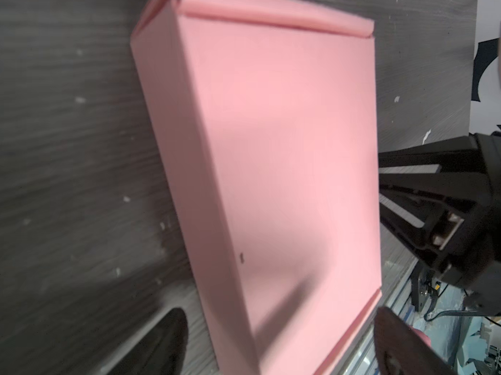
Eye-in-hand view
Find the gripper displacement, left-right and up-down in the camera view, that aligns it with the pink box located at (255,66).
Answer: left: 0.6cm, up: 8.5cm
Compute the distance along the gripper's forward axis from the finger tips to the pink box.
Answer: 2.2cm
